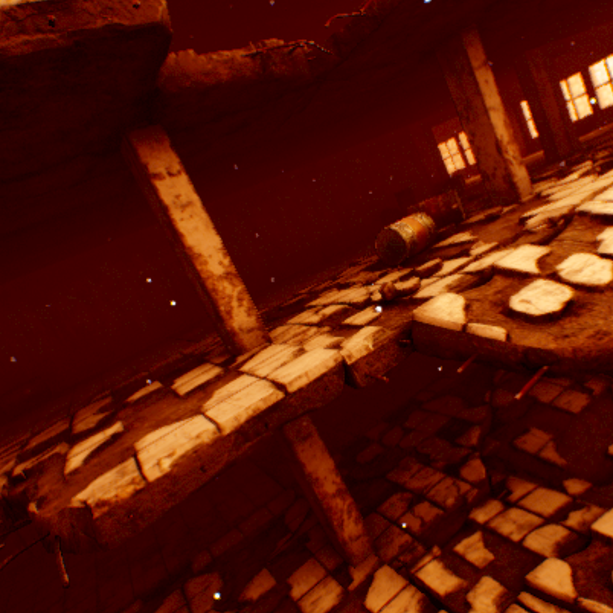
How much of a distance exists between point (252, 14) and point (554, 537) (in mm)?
11415

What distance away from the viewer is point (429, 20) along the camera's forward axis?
5971 millimetres

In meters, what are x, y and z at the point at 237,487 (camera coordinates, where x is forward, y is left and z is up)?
(9.93, 1.31, -3.63)

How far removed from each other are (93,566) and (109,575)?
838 millimetres

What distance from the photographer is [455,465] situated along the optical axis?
729cm

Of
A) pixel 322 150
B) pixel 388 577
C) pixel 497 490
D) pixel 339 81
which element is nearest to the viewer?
pixel 388 577

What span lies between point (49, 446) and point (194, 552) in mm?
3487

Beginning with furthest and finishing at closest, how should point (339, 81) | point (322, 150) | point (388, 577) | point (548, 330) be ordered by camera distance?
1. point (322, 150)
2. point (339, 81)
3. point (388, 577)
4. point (548, 330)

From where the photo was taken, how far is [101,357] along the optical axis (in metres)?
12.4

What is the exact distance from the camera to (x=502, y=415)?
811 cm

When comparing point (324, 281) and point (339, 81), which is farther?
point (324, 281)

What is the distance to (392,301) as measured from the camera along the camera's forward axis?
510cm

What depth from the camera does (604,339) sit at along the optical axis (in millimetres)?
3069

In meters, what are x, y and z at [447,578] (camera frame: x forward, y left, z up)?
(5.11, -1.56, -2.98)

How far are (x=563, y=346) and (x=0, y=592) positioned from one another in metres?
12.2

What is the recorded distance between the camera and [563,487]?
598cm

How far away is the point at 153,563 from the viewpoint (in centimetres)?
868

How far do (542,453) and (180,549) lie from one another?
6.26 m

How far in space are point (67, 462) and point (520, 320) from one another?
4.11m

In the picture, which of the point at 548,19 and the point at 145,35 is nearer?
the point at 145,35

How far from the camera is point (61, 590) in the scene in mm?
9386

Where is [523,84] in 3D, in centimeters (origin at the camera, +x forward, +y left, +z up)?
(1170, -547, 553)

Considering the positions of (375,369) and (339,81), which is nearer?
(375,369)
